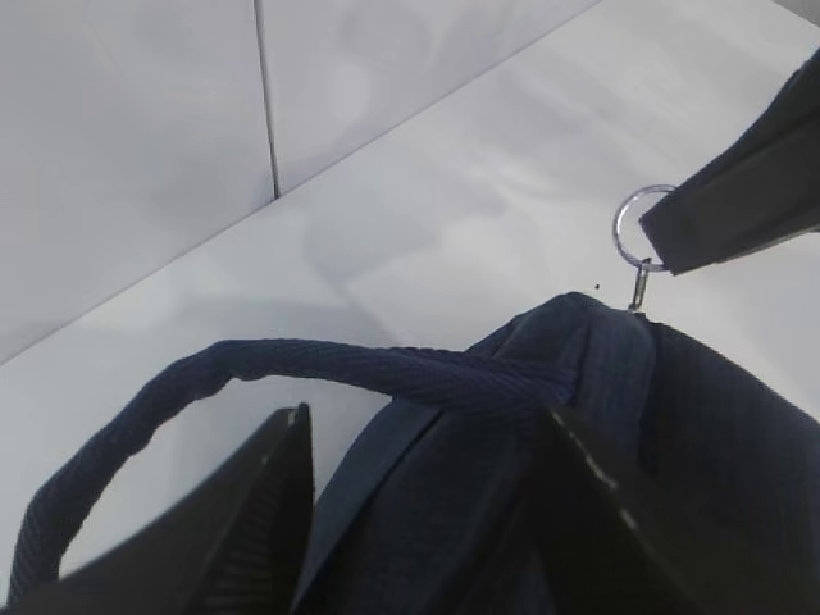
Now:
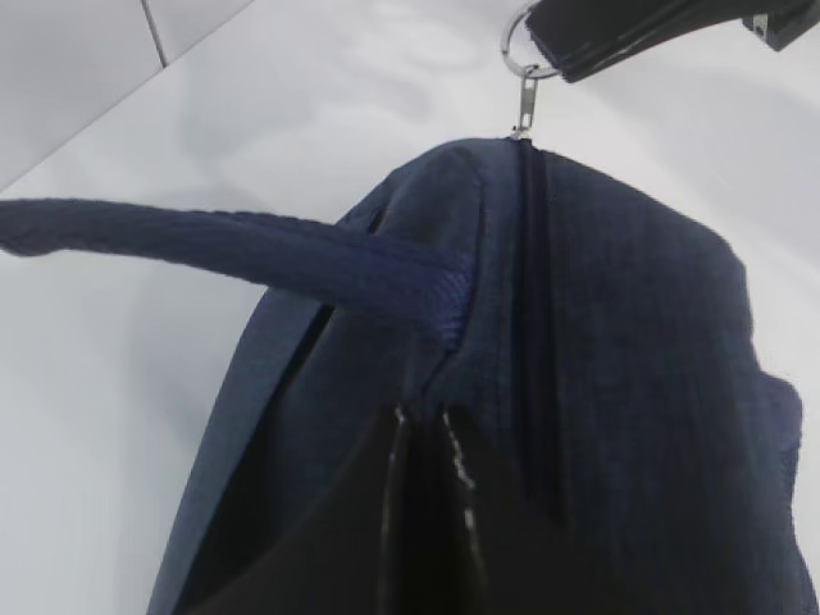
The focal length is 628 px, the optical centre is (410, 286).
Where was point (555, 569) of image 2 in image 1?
on the gripper
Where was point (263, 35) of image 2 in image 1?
[372, 175]
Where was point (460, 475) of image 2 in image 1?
on the gripper
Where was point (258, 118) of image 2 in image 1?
[358, 249]
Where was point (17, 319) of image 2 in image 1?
[112, 417]
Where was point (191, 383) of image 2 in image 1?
hidden
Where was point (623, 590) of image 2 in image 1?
on the gripper
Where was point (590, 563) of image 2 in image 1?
on the gripper
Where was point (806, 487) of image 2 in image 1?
out of view
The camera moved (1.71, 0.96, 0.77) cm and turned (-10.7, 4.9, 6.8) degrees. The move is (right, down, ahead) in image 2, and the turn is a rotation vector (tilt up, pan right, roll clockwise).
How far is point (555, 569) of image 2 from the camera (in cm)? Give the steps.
In image 1: it moves with the camera, so can't triangulate
Depth ≈ 7.3 cm
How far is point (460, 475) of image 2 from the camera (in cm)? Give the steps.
In image 1: it moves with the camera, so can't triangulate
Depth ≈ 9.8 cm
